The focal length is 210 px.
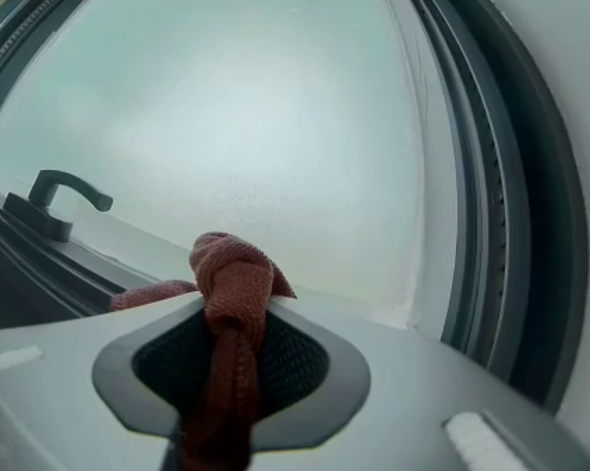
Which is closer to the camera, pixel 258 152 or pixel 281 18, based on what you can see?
pixel 258 152

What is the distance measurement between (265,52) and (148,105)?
0.16 meters

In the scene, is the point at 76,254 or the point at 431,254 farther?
the point at 431,254

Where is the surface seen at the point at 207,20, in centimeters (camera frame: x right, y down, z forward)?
(-11.2, -31.8, 19.3)

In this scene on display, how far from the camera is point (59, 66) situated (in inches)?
5.73

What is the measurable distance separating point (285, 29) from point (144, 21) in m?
0.25

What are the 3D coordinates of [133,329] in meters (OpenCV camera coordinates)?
(-0.053, 0.036, 0.058)

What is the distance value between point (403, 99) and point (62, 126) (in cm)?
45.6

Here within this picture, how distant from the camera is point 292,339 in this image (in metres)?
0.08

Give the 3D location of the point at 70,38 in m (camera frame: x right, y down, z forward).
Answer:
(-0.447, -0.402, 0.150)

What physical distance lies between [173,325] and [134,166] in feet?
0.60

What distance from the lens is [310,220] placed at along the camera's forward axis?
0.19 m

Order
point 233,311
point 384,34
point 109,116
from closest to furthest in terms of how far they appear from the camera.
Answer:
1. point 233,311
2. point 109,116
3. point 384,34

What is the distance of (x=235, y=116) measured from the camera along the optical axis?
0.18 metres

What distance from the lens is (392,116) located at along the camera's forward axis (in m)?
0.21

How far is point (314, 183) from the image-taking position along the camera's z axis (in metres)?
0.19

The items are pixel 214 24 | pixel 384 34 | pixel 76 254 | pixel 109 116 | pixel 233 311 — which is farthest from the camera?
pixel 384 34

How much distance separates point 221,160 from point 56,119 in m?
0.28

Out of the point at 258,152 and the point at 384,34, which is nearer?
the point at 258,152

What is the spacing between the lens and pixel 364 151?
0.667ft

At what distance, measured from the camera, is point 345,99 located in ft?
0.68

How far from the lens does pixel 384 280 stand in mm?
194

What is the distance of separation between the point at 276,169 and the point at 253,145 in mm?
34
